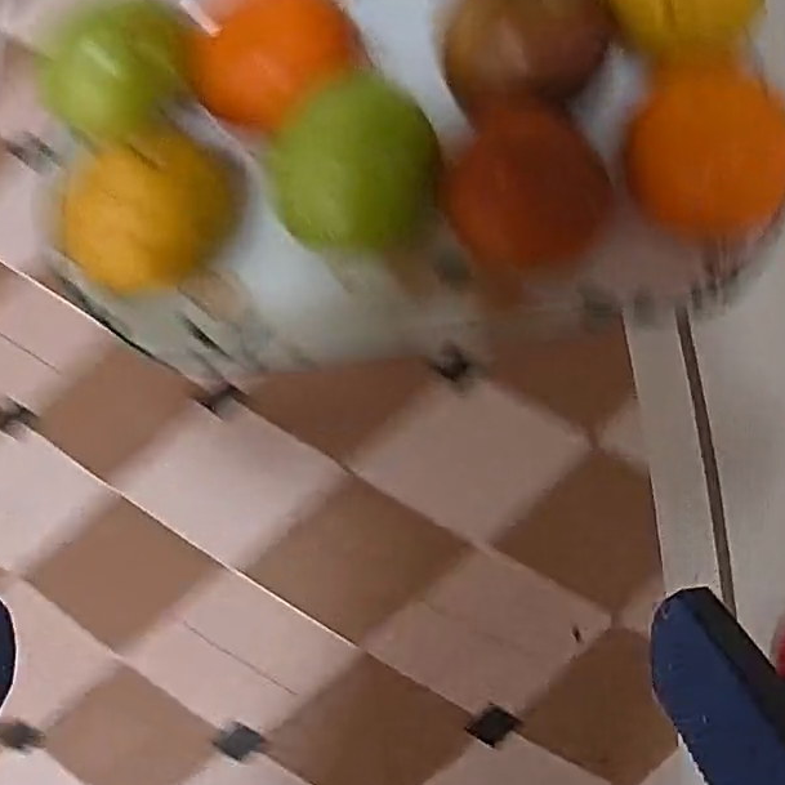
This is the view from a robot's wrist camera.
Is the green apple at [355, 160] too wide for the fingers, given they open to 10 centimetres? Yes or no? no
To put the green apple at the brownish fruit at [533, 32], which way in the frame must it move? Answer with up or down. up
If the camera stays put, does the brownish fruit at [533, 32] need to go right or left to end up horizontally centred? left
In terms of the image's left and right, which way does the green apple go to reach the brownish fruit at [533, 32]? right
